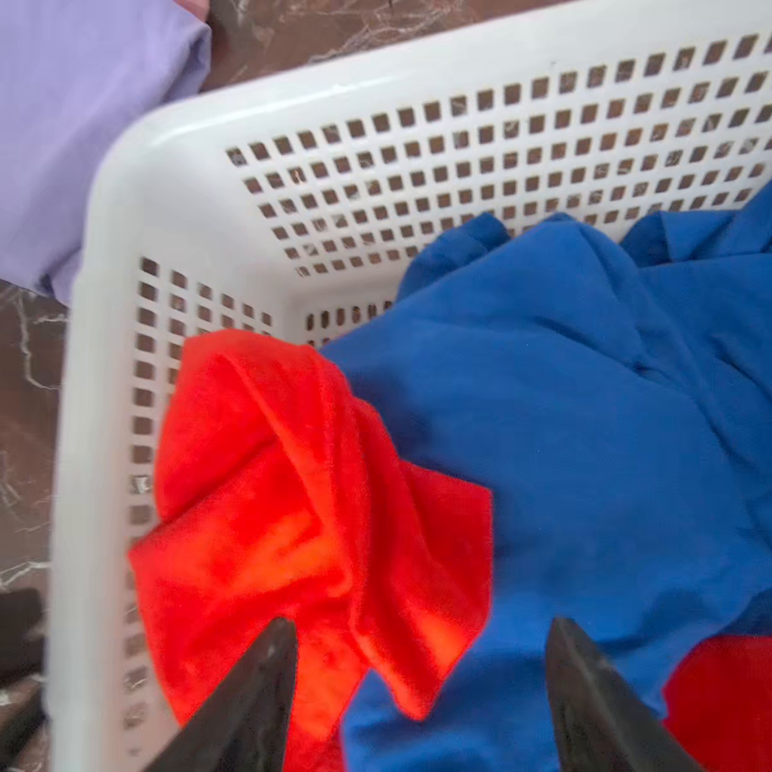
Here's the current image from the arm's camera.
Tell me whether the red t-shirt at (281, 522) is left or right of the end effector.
left
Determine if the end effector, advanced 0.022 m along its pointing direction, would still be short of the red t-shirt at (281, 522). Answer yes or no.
yes
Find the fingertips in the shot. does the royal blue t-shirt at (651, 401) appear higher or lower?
higher
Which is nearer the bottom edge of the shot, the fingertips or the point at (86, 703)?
the point at (86, 703)
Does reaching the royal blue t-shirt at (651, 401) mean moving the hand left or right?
right
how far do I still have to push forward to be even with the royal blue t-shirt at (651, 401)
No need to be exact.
about 8 cm
